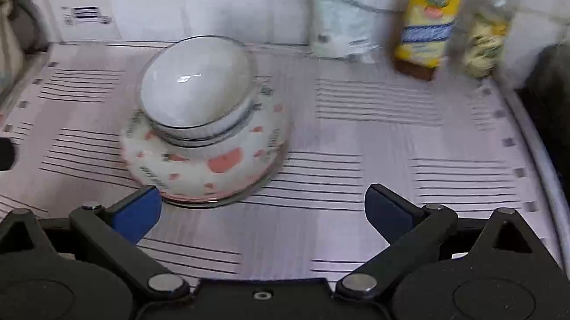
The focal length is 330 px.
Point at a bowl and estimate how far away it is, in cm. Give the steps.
Location: (199, 86)
Endpoints: (138, 92), (256, 83)
Apparent size = √((256 - 138)² + (92 - 83)²) = 118 px
True size ≈ 12.3 cm
Distance from the camera = focal length · true size / apparent size = 330 · 12.3 / 118 = 34.4 cm
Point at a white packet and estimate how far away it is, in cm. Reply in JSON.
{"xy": [343, 28], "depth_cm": 46.6}
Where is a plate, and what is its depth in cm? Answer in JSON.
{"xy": [182, 179], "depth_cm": 37.0}
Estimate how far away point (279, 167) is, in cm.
39.0
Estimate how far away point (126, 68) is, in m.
0.535
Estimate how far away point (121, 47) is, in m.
0.574
